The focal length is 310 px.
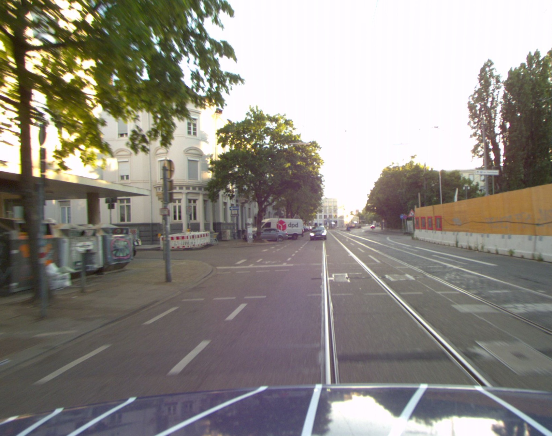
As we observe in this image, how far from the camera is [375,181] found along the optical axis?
2342 inches

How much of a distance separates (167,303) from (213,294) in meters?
1.10

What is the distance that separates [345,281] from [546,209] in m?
8.87

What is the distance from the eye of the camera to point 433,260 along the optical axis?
12.9m

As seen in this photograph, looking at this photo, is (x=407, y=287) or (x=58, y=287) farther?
(x=58, y=287)

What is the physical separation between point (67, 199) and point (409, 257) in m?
17.4

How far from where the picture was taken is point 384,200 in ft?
173

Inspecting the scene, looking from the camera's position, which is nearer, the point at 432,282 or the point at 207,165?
the point at 432,282

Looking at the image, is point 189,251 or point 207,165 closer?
point 189,251

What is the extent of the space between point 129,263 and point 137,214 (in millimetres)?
19055

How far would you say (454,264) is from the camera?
11525 millimetres

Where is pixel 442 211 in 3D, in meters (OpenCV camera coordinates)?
(12.41, -0.49, 21.44)

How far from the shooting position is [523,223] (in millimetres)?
12053

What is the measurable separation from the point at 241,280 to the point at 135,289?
117 inches

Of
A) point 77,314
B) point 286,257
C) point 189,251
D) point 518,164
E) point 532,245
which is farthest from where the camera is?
point 518,164

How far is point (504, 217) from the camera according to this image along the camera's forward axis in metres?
13.5

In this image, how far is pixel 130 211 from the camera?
31.8m

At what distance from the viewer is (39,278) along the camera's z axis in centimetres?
717

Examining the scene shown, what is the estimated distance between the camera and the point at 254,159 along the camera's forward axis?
26692mm

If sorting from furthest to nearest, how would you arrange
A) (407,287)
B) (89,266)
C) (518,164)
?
1. (518,164)
2. (89,266)
3. (407,287)

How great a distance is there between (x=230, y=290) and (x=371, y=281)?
401cm

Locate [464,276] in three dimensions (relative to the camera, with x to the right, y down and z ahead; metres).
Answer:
(5.94, 1.81, 8.92)

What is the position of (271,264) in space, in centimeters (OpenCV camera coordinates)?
(-7, 207, 1372)
